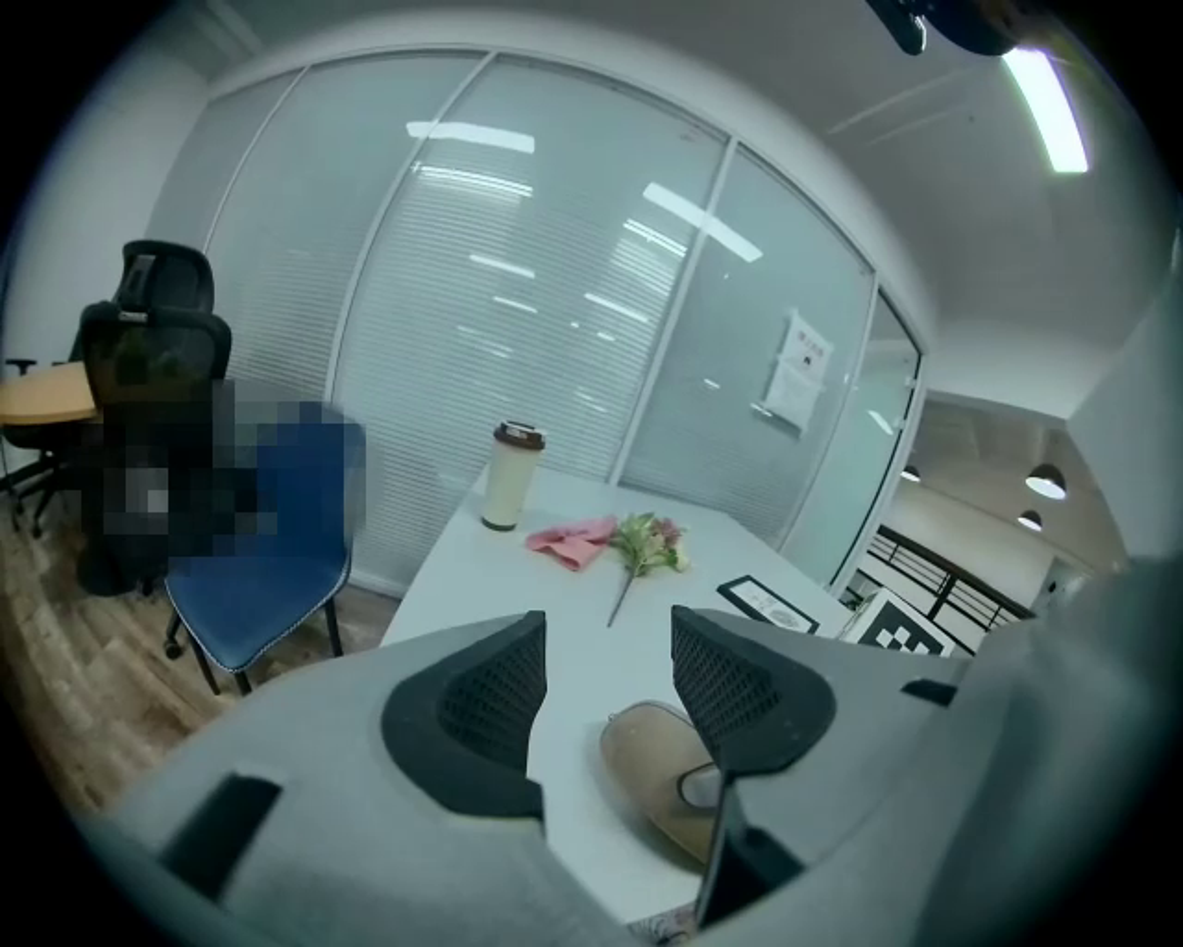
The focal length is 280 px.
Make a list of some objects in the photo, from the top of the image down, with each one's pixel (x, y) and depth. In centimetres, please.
- white paper sheet: [795, 385], 107.9 cm
- coffee cup: [518, 448], 42.7 cm
- pink cloth: [575, 546], 48.8 cm
- black framed card: [749, 594], 51.8 cm

